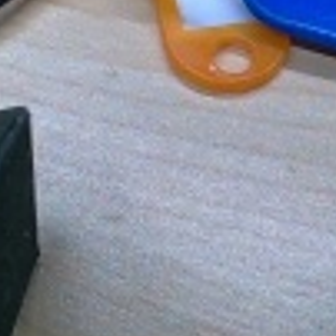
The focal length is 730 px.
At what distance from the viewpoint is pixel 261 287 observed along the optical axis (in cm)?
10.6

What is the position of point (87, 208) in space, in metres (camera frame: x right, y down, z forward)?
(-0.012, 0.006, 0.112)

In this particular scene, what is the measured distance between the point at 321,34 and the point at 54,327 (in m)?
0.062

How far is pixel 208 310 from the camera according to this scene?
0.344 ft

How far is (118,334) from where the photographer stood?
4.07 inches

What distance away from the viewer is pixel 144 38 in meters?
0.126

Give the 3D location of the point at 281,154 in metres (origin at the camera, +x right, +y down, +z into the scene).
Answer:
(0.018, -0.002, 0.116)

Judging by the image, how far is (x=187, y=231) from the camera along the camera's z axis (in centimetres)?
11.0

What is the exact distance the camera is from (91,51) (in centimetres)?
12.4

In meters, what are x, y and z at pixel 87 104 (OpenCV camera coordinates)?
(-0.013, -0.011, 0.120)

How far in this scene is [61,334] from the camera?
0.103 metres

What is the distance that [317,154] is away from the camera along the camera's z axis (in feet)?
0.379

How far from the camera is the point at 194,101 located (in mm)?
120
